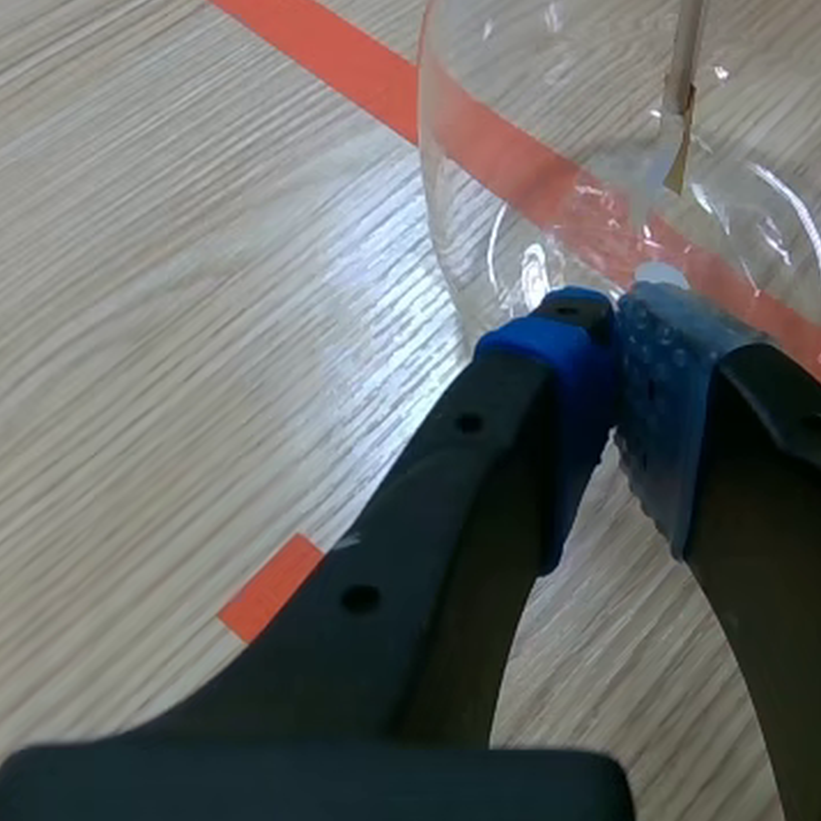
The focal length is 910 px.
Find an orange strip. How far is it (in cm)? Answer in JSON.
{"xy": [256, 599], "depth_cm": 16.1}
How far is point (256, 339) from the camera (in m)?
0.193
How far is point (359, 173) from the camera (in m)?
0.219
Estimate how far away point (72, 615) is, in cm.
16.1
